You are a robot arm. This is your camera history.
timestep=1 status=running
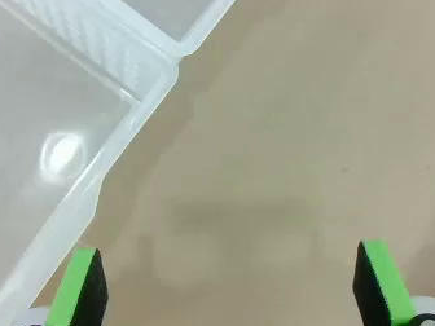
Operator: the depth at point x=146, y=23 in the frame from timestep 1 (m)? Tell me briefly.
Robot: That's 0.19 m.
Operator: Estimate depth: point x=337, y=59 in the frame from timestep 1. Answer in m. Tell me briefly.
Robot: 0.28 m or so.
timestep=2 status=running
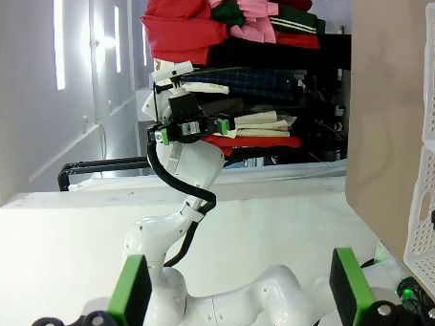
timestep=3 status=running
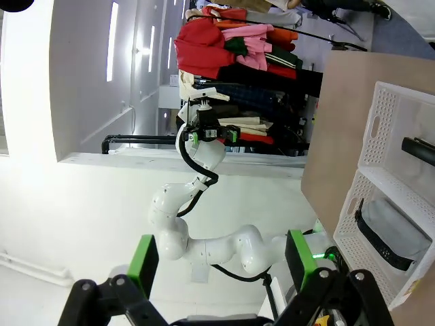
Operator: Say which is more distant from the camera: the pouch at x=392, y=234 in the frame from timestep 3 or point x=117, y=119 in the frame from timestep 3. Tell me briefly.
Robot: It would be point x=117, y=119 in the frame from timestep 3.
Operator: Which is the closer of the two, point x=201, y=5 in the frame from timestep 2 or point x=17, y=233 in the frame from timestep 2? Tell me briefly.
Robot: Closer: point x=201, y=5 in the frame from timestep 2
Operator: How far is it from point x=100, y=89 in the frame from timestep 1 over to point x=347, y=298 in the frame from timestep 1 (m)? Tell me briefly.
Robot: Around 0.19 m.
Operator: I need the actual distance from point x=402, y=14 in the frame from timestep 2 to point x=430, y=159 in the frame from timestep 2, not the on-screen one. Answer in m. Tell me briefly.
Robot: ~0.31 m
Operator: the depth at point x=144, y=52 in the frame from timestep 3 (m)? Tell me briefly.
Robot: It's roughly 4.01 m from the lens.
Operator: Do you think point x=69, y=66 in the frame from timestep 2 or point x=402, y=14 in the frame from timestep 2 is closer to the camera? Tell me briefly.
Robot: The closer one is point x=402, y=14 in the frame from timestep 2.
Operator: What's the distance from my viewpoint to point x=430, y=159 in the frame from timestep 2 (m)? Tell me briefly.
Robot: 0.47 m from the camera.
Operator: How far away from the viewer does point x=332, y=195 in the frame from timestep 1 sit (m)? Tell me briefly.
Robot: Approximately 0.27 m.
